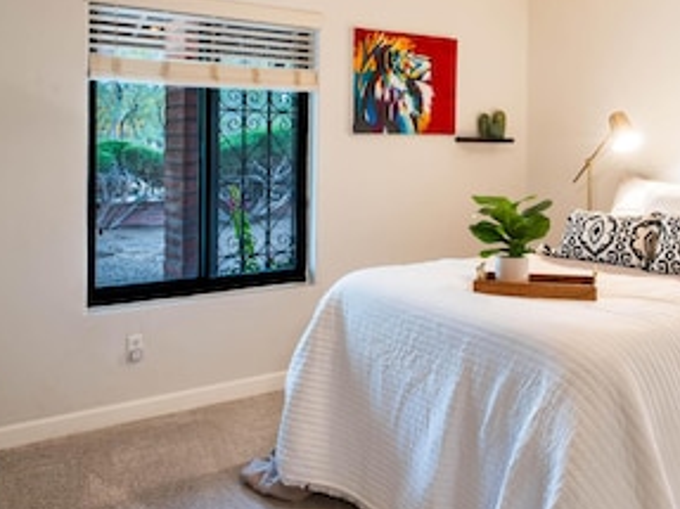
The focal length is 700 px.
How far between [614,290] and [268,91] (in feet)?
7.01

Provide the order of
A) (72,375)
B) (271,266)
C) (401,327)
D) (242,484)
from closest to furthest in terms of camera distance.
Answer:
(401,327), (242,484), (72,375), (271,266)

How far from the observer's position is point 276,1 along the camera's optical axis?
11.5 feet

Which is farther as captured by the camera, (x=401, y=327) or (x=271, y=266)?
(x=271, y=266)

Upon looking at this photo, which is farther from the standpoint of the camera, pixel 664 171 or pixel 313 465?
pixel 664 171

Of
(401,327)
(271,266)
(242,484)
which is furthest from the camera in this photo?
(271,266)

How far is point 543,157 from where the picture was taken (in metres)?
4.40

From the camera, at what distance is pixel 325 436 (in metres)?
2.57

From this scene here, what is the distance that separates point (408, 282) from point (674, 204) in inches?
58.6

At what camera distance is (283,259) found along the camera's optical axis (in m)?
3.94

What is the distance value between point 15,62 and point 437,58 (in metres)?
2.21

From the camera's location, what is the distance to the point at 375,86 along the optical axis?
3.85 m

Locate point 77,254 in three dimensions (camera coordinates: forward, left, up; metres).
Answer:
(3.27, 1.13, 0.02)

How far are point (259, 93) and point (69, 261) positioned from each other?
1.22 meters

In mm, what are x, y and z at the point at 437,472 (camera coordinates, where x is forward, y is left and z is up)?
(2088, -288, -607)

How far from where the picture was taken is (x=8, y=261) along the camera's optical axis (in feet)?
10.3

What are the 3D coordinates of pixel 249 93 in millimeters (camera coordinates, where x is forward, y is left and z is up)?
(3688, 459, 854)

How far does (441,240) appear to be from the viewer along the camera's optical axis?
4.27m

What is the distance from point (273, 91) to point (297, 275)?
3.30 ft

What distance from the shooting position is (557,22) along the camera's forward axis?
416 centimetres

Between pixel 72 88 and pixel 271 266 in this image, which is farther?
pixel 271 266

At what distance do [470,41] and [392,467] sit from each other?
2.80m

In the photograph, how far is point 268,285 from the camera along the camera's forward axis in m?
3.80
